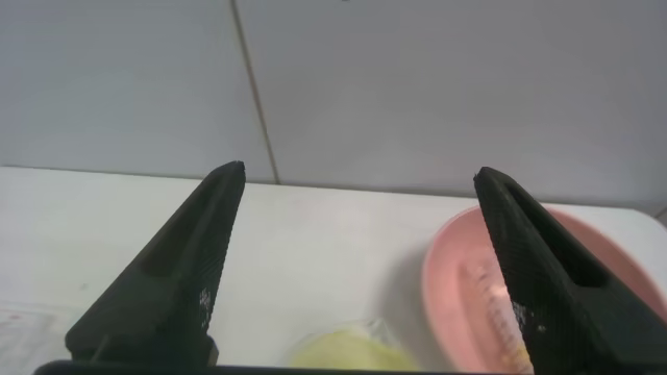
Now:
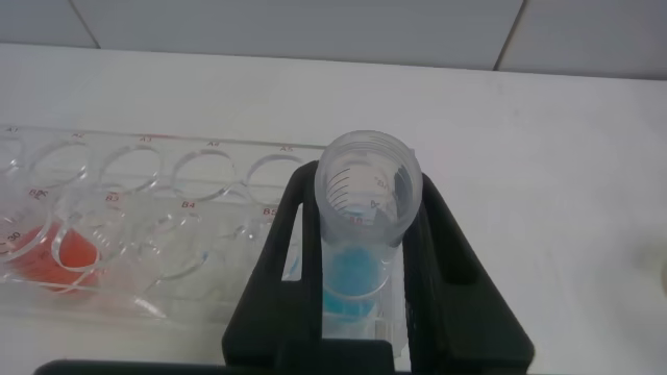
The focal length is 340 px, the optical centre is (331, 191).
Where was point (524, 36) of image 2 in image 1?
[283, 161]
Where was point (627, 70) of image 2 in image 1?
[381, 184]
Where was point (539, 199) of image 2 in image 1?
[244, 319]
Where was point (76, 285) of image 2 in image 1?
out of view
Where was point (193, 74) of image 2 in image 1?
[28, 188]
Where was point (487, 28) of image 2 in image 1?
[249, 155]
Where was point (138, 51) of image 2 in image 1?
out of view
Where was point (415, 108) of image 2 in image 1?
hidden
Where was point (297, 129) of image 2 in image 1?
[85, 246]
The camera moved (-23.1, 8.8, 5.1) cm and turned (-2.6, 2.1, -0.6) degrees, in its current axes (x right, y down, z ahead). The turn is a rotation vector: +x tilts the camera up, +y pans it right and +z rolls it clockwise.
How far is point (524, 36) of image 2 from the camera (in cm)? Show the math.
In image 1: (283, 161)
Lens distortion: small
With the camera's turn undone = (283, 161) rotated by (2.6, -2.1, 0.6) degrees = (270, 145)
Disparity in x = 270 - 524 = -254 px
Pixels from centre = 270 - 331 = -61 px
Depth = (focal length · move right - pixels from centre · move ahead) / disparity = (340 · (-23.1) - (-61) · 5.1) / (-254) = (-7854 - (-311.1)) / (-254) = -7542.9 / (-254) = 29.7 cm
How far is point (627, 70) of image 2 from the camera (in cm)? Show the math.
In image 1: (381, 184)
Lens distortion: small
With the camera's turn undone = (381, 184) rotated by (2.6, -2.1, 0.6) degrees = (369, 169)
Disparity in x = 369 - 627 = -258 px
Pixels from centre = 369 - 331 = 38 px
Depth = (focal length · move right - pixels from centre · move ahead) / disparity = (340 · (-23.1) - 38 · 5.1) / (-258) = (-7854 - 193.8) / (-258) = -8047.8 / (-258) = 31.2 cm
